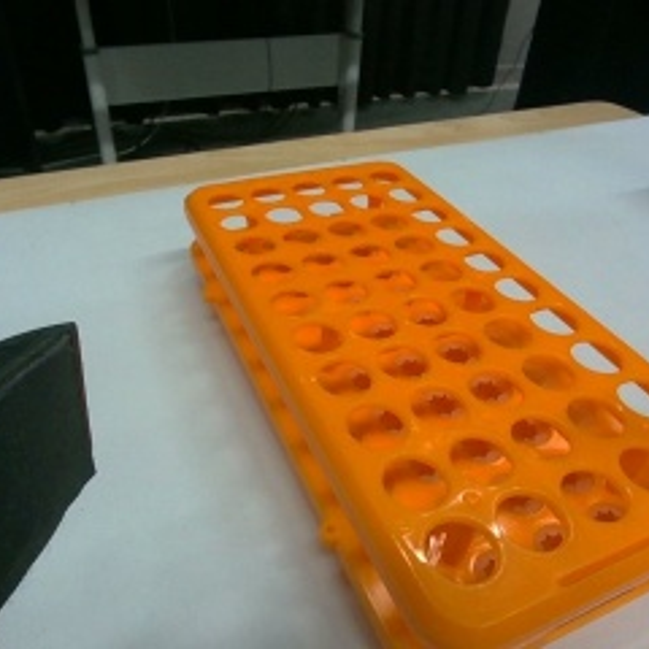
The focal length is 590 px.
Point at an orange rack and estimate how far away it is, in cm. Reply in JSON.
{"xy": [463, 406], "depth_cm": 18.9}
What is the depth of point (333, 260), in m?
0.258
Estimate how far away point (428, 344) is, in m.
0.211
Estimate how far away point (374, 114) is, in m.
2.302
